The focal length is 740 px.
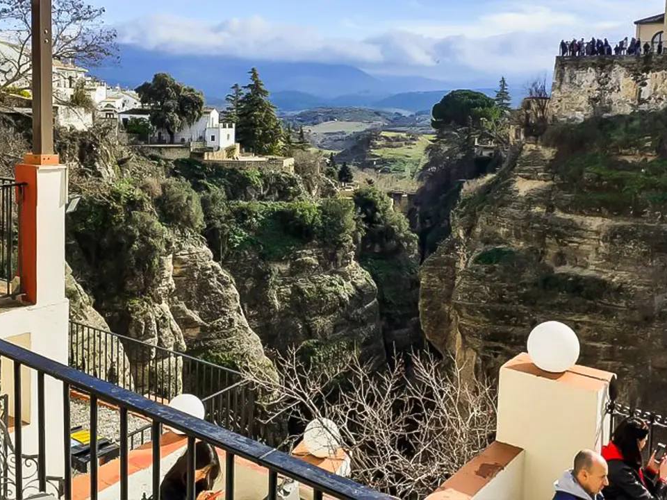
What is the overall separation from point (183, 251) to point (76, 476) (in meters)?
25.2

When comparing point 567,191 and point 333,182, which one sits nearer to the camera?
point 567,191

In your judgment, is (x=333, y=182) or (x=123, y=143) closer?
(x=123, y=143)

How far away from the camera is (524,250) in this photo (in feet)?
82.5

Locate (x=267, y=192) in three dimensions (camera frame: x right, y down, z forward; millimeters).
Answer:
(-3719, -3285, 41917)

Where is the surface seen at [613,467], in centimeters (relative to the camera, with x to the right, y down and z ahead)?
(172, 133, 456)

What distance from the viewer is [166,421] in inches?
74.8

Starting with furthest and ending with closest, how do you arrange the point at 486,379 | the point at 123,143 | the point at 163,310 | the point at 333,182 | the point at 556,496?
the point at 333,182 > the point at 123,143 > the point at 163,310 > the point at 486,379 > the point at 556,496

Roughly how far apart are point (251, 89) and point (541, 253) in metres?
30.7

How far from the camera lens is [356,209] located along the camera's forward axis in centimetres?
4570

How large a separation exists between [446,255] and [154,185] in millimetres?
12618

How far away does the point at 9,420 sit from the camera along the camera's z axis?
310 inches

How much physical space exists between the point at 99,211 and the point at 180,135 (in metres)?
21.3

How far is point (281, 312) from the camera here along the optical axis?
37486mm

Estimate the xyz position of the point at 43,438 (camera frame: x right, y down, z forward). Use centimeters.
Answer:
(-97, 63, 246)

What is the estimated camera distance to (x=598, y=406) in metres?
5.59

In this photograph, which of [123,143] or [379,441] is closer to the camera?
[379,441]

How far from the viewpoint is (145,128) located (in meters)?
44.6

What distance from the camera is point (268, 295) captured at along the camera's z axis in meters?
37.2

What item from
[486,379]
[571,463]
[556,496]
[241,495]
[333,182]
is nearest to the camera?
[556,496]

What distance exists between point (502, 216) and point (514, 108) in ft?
28.7

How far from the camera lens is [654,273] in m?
22.8

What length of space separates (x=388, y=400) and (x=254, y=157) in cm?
3385
